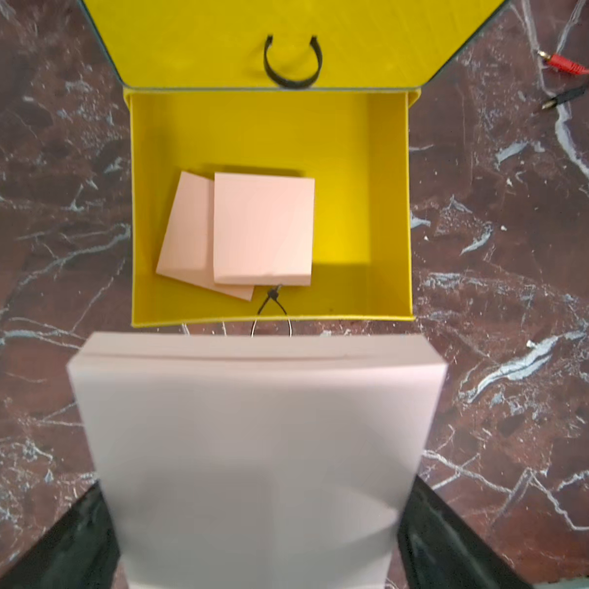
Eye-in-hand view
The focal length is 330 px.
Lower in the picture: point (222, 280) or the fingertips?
the fingertips

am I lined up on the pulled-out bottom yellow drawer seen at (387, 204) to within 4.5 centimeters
no

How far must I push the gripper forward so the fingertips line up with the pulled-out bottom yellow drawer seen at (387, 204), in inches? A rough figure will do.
roughly 7 inches

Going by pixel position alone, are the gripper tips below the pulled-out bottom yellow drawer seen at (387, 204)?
yes

